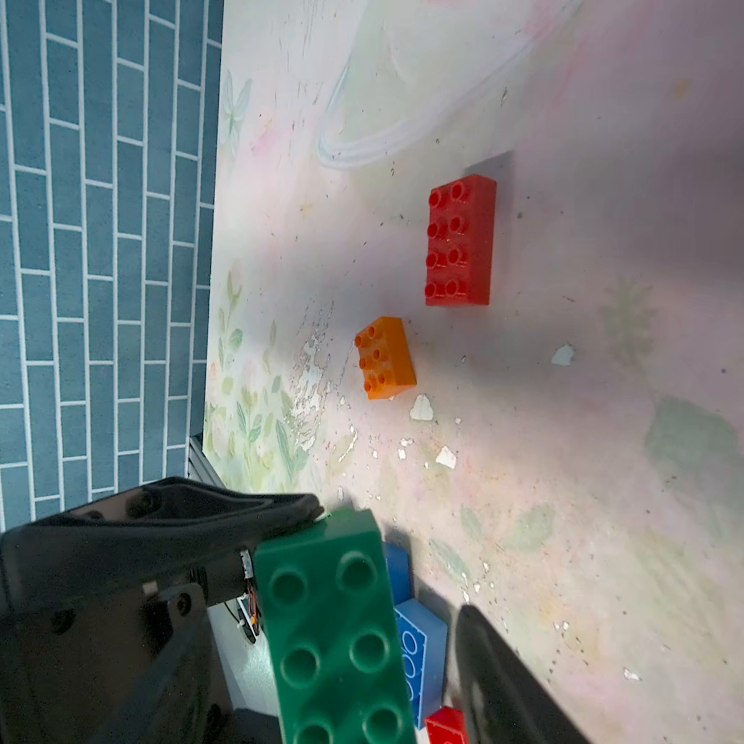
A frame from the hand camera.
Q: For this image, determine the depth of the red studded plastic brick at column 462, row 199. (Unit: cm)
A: 23.1
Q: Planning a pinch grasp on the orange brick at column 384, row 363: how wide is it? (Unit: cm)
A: 3.6
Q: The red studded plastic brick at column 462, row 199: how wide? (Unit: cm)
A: 3.6
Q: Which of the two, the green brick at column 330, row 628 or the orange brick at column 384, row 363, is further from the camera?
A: orange brick
